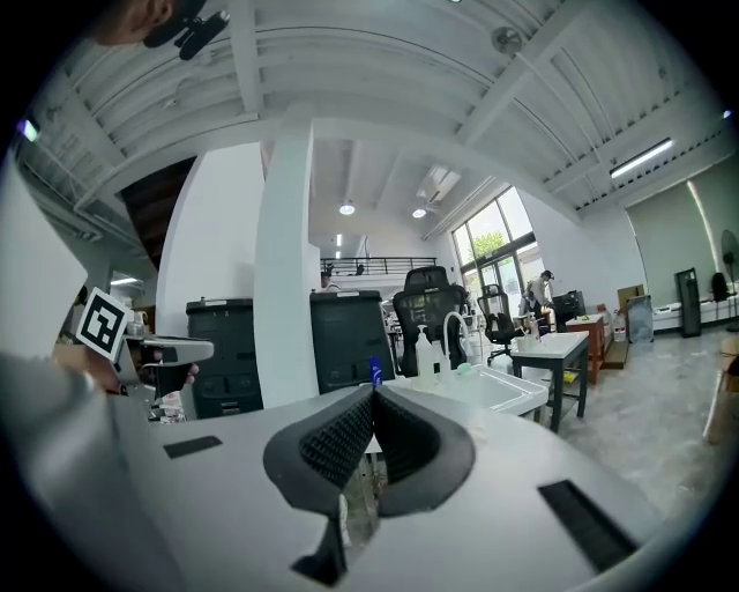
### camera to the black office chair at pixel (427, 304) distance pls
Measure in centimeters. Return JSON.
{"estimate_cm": 120.7}

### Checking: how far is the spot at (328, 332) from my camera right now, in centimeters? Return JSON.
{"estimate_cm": 102.0}

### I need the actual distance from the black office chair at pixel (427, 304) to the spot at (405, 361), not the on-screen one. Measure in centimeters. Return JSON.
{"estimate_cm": 46.0}

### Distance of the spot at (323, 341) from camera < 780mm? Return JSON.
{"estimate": false}

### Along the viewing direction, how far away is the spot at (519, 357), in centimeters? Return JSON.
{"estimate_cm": 105.0}

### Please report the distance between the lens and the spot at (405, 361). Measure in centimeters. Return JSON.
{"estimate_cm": 127.1}

